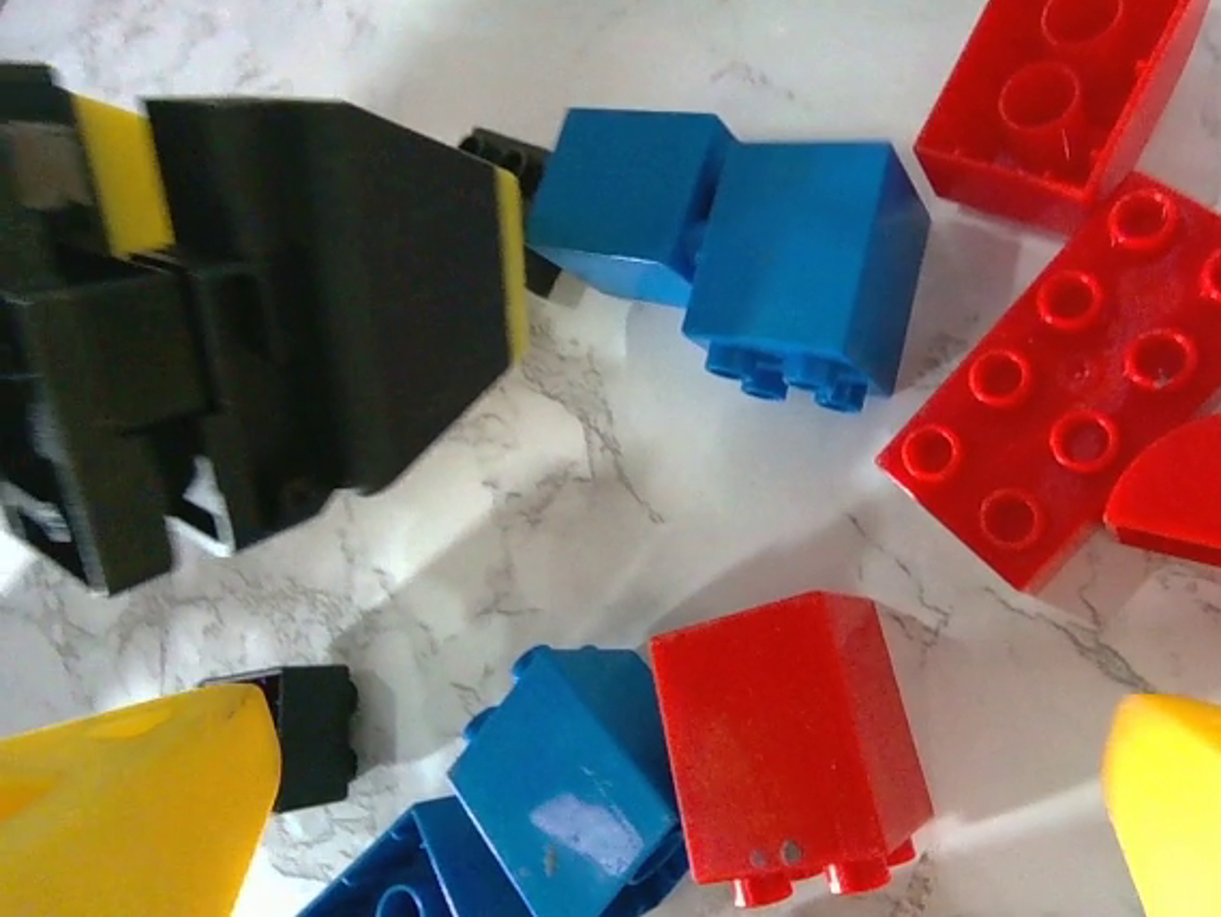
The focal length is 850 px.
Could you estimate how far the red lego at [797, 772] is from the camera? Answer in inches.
4.9 inches
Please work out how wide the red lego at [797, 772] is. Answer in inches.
1.6 inches
